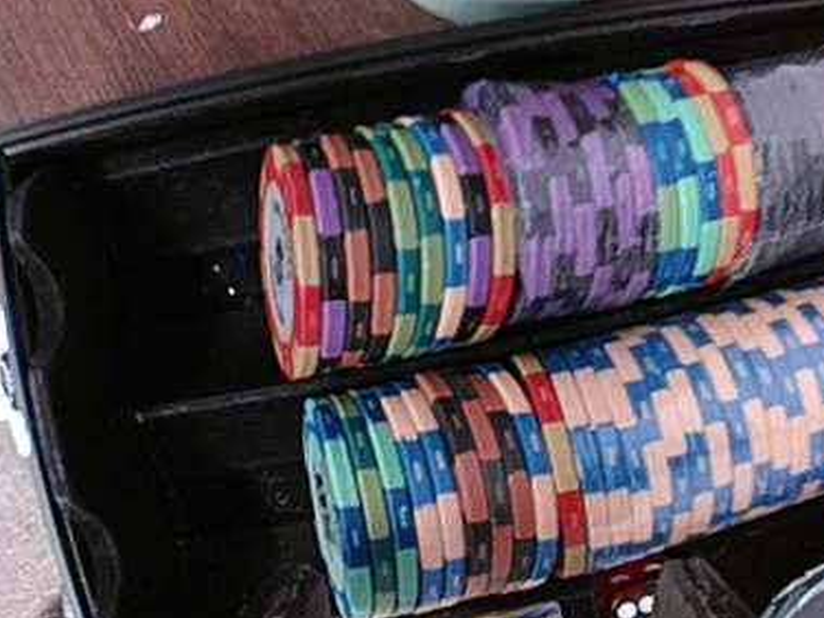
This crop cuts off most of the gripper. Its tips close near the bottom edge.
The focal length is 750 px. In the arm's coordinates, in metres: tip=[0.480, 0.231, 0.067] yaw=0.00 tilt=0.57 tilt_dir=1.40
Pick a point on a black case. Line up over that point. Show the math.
Black case: at (79, 342)
Going straight down, the gripper lands at: (486, 578)
Offset right in the picture ≈ -0.068 m
Offset up in the picture ≈ 0.034 m
Picture right, in the arm's axes = (cos(yaw), sin(yaw)) = (cos(0.00), sin(0.00)) = (1.000, 0.000)
Picture up, in the arm's axes = (-sin(yaw), cos(yaw)) = (0.000, 1.000)
Move = offset right * picture right + offset up * picture up = -0.068 * (1.000, 0.000) + 0.034 * (0.000, 1.000) = (-0.068, 0.034) m
Target = tip + move = (0.480, 0.231) + (-0.068, 0.034) = (0.412, 0.265) m
Length of the move = sqrt((-0.068)^2 + 0.034^2) = 0.076 m
Lined up before the move (within 0.02 m)? 0.076 >= 0.02, so no
